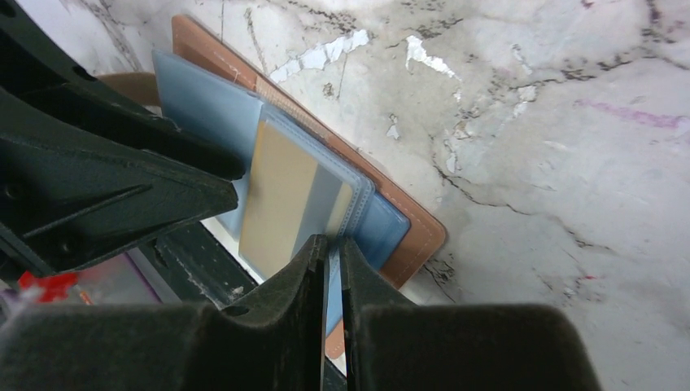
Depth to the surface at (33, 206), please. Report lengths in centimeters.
13.7 centimeters or so.
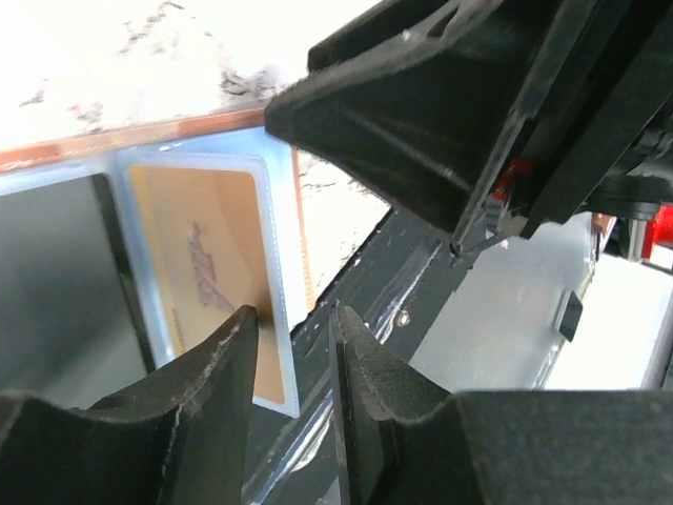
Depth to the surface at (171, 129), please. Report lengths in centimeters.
16.8 centimeters or so.
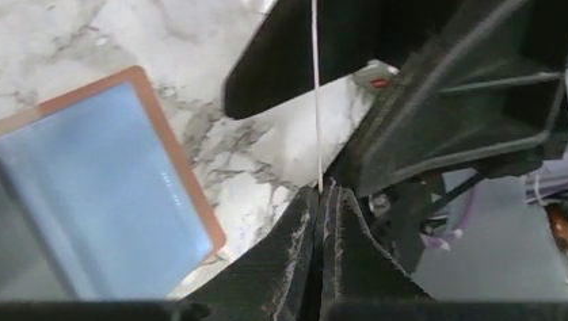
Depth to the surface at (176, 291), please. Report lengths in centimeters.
30.2 centimeters or so.
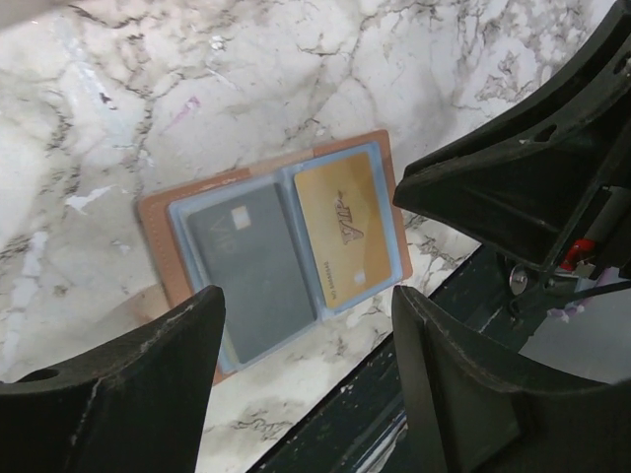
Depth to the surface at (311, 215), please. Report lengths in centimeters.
25.0 centimeters or so.
